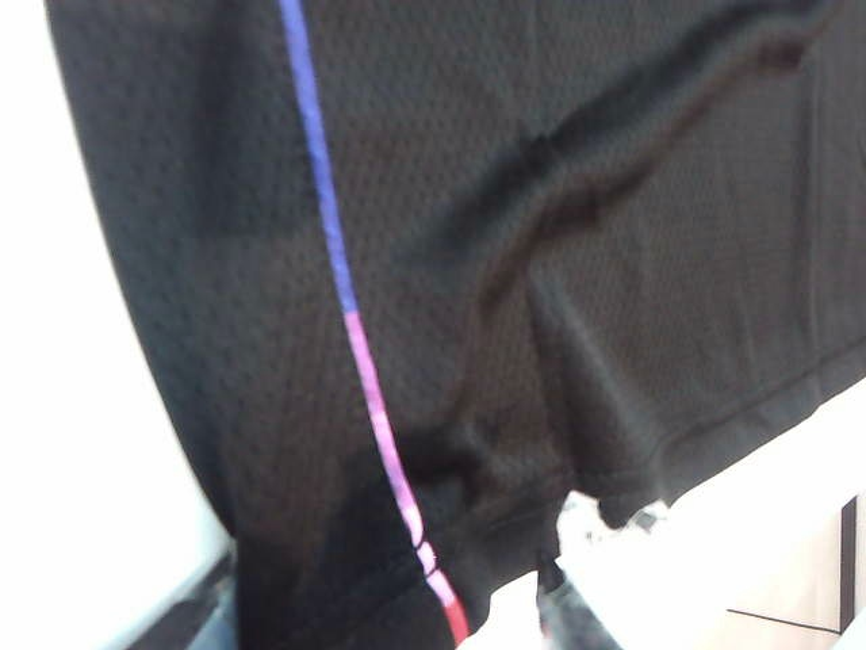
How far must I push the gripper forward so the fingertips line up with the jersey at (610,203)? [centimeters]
8.8
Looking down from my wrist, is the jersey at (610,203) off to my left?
no
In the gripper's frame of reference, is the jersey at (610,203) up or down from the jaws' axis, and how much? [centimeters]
3.1 up
